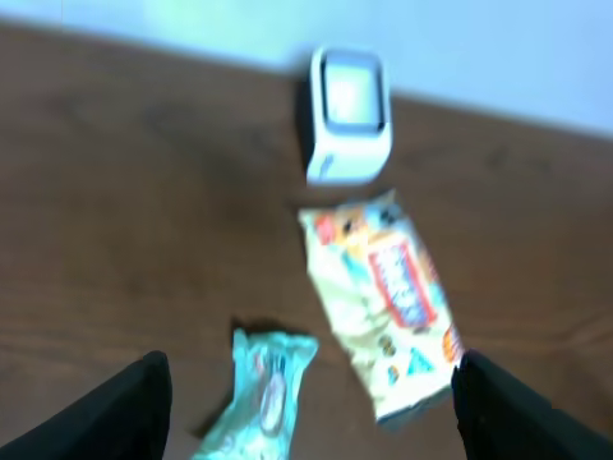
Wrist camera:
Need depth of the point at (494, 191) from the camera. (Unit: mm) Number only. 562
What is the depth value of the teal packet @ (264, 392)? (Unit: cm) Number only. 32.7
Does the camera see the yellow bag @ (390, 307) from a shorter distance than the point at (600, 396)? yes
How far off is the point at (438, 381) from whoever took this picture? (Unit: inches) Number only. 15.0
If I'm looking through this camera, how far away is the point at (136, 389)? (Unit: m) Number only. 0.080
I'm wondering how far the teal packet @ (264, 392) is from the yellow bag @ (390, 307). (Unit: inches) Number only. 5.7
